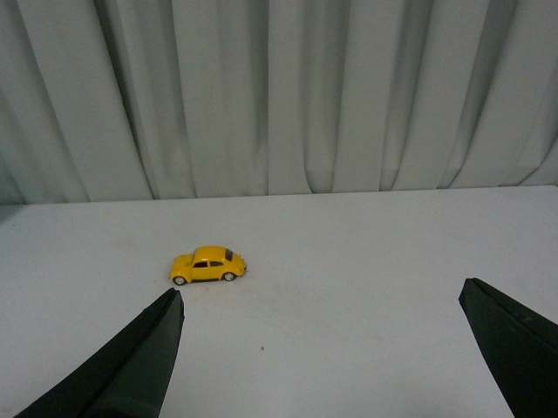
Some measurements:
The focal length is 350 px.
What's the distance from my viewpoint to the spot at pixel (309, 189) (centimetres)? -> about 65.6 cm
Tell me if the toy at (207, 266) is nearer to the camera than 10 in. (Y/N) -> N
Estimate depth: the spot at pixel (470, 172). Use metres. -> about 0.651 m
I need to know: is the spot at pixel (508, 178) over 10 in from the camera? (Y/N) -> Y
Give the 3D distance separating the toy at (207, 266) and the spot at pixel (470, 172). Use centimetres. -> about 51.5 cm
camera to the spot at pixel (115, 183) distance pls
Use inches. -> about 24.9 in
